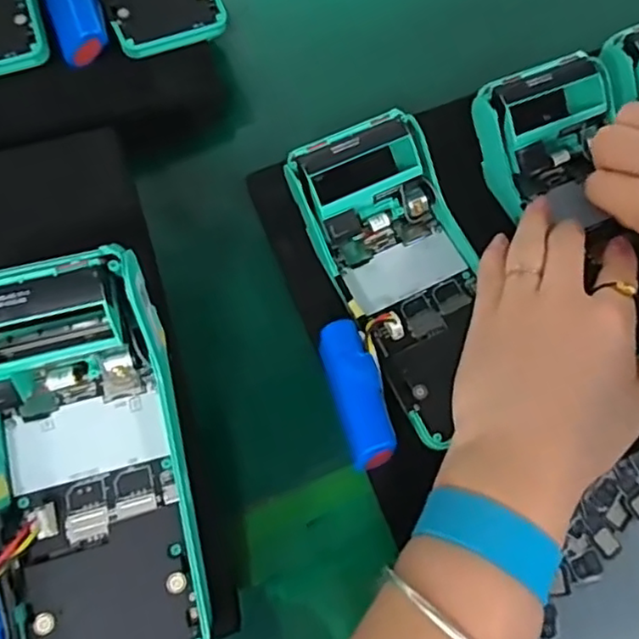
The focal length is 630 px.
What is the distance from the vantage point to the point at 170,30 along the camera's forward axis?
41.0 cm

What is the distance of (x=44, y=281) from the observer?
9.81 inches

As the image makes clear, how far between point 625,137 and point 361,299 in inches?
6.33

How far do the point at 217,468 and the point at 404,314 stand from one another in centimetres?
12.2

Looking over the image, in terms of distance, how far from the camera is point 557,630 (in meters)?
0.298

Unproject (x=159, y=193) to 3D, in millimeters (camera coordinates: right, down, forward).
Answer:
(-104, -83, 417)

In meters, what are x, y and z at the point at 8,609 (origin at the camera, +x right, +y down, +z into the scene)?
(-0.120, 0.112, 0.270)

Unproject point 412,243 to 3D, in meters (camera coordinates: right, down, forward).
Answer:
(0.054, -0.044, 0.359)

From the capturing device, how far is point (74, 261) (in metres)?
0.250

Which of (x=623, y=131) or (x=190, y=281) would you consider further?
(x=190, y=281)

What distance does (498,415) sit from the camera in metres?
0.272

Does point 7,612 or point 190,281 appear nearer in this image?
point 7,612

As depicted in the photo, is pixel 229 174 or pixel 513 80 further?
pixel 229 174

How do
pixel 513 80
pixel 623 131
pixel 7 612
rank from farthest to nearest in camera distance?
1. pixel 513 80
2. pixel 623 131
3. pixel 7 612

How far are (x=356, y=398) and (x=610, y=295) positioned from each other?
5.03 inches

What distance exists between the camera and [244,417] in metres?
0.352

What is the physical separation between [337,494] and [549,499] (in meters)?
0.104

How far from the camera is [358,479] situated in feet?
1.054

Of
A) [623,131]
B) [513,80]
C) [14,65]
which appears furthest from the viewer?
[14,65]

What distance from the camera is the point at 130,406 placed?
0.967 ft

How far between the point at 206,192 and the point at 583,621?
0.324 m

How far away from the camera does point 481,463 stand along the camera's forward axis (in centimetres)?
26.7

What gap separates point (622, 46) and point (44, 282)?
0.329 metres
